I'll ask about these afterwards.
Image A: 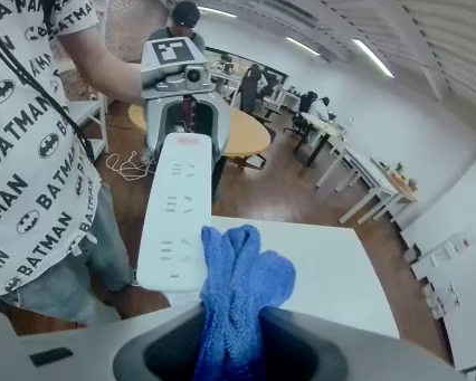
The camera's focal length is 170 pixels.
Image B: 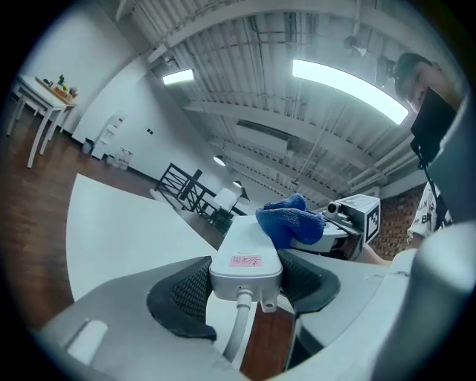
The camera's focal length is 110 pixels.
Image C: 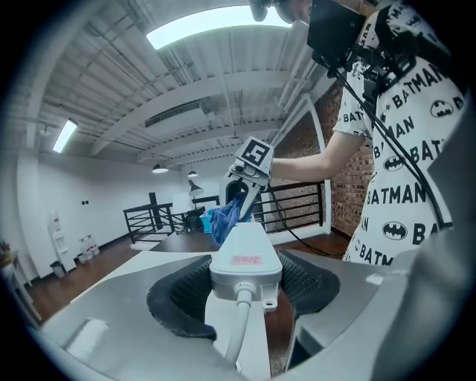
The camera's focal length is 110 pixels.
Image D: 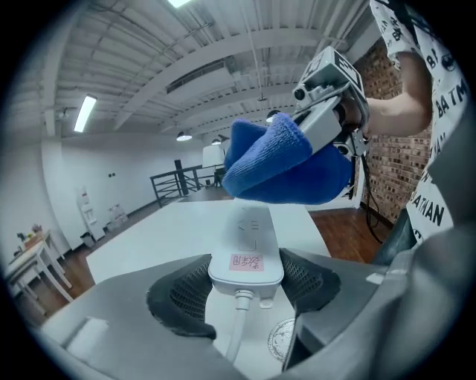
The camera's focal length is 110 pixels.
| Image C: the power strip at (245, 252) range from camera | 96 mm |
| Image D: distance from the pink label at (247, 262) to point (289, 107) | 5313 mm |
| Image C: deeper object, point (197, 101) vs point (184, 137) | point (184, 137) |
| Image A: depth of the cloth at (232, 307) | 82 mm |
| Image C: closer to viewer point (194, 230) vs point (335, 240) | point (194, 230) |
